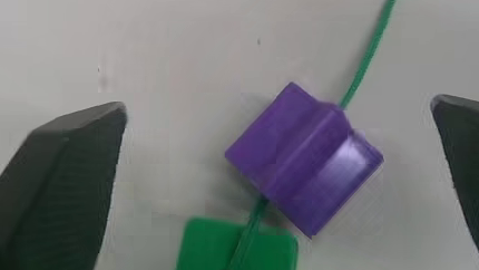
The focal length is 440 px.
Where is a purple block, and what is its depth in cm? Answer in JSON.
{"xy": [301, 153], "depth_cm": 10.5}
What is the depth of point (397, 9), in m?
0.144
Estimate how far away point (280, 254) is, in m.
0.099
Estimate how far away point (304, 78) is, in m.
0.137
